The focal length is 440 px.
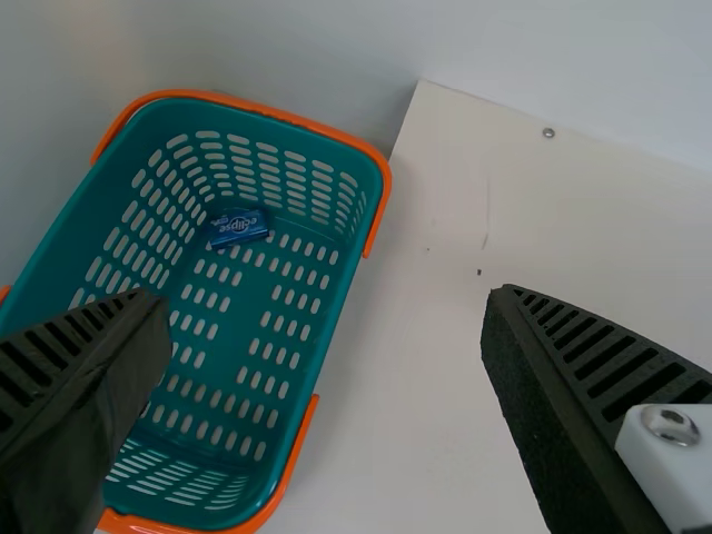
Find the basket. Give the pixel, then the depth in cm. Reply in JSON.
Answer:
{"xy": [373, 205], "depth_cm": 40.0}

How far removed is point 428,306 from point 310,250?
224mm

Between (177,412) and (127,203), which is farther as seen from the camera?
(177,412)

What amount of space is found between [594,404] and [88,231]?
0.44m

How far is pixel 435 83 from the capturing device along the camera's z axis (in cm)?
53.9

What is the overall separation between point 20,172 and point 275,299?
34.0cm

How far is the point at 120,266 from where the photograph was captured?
459 mm

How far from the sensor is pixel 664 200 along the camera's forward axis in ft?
1.64

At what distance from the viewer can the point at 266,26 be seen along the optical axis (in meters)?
0.54

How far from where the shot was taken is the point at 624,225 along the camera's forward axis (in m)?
0.48

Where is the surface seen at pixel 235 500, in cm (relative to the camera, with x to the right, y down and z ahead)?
(-9.8, 19.5, 35.0)

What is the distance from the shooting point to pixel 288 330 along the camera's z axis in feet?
1.84

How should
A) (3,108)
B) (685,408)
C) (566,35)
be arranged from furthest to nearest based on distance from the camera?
(3,108)
(566,35)
(685,408)

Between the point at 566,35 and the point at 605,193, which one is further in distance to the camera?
the point at 605,193

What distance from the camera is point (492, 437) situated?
0.39 meters

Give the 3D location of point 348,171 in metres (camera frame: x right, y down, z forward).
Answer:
(-0.008, -0.096, 0.474)

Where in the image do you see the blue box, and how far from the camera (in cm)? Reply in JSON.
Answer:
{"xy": [238, 228], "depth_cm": 58.1}

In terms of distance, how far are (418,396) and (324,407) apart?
0.288ft

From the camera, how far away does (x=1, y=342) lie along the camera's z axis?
8.5cm
